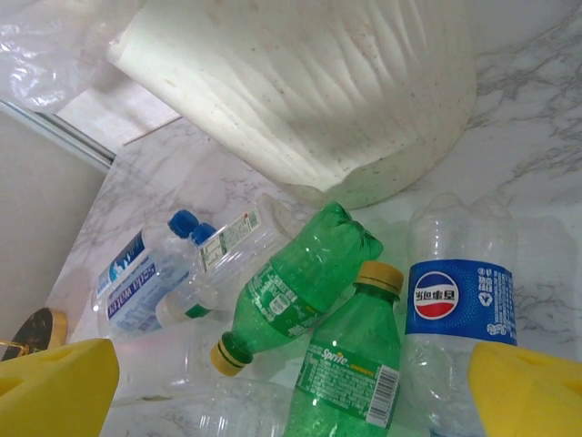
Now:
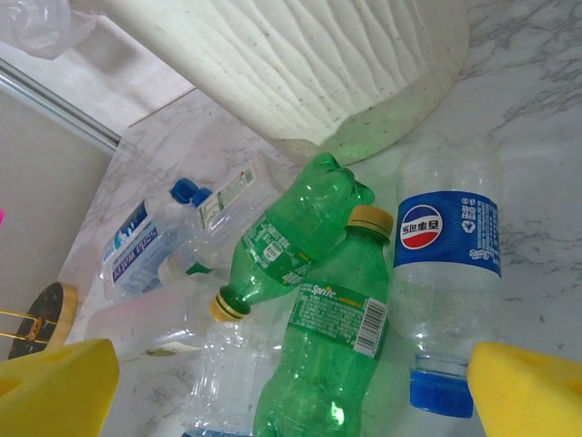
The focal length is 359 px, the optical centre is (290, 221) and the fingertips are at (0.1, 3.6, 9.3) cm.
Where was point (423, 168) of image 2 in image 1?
[437, 233]
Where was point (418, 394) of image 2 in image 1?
out of view
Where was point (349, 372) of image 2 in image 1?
out of view
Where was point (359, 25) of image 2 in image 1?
[375, 84]
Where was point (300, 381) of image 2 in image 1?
out of view
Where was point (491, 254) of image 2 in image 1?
[508, 328]
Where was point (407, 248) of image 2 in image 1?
[422, 316]
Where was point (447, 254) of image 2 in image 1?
[465, 328]
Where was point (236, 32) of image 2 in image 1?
[250, 90]
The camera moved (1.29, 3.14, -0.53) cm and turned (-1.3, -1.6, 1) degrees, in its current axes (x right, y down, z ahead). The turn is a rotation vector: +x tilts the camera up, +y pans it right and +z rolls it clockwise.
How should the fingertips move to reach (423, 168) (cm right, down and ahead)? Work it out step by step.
Match in image 1: (437, 233)
Lens distortion: small
Corrected for the turn = (437, 233) rotated by (1.3, 1.6, -1) degrees = (449, 222)
Disparity in y = 222 − 168 = 54 px
Pixels from centre = 222 − 221 = 1 px
Depth = (focal length × move down − pixels from centre × move ahead) / disparity = (359 × 3.14 − 1 × (-0.53)) / 54 = (1127.26 − (-0.53)) / 54 = 1127.79 / 54 = 20.9 cm
Right of the camera = (x − centre x) × depth / focal length = (423 − 290) × 20.9 / 359 = 7.7 cm
Down from the camera = (y − centre y) × depth / focal length = (168 − 221) × 20.9 / 359 = -3.1 cm
From the fingertips = (right, down, depth) − fingertips = (7.7, -3.1, 20.9) − (0.1, 3.6, 9.3) = (7.6, -6.7, 11.6) cm
Between the fingers? no
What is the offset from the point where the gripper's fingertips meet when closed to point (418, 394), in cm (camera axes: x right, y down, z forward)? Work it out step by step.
Match in image 1: out of view, so can't triangulate
Depth by eye ≈ 17.8 cm
Right of the camera = (x − centre x) × depth / focal length = (418 − 290) × 17.8 / 359 = 6.3 cm
Down from the camera = (y − centre y) × depth / focal length = (394 − 221) × 17.8 / 359 = 8.6 cm
From the fingertips = (right, down, depth) − fingertips = (6.3, 8.6, 17.8) − (0.1, 3.6, 9.3) = (6.2, 5.0, 8.5) cm
Between the fingers? no
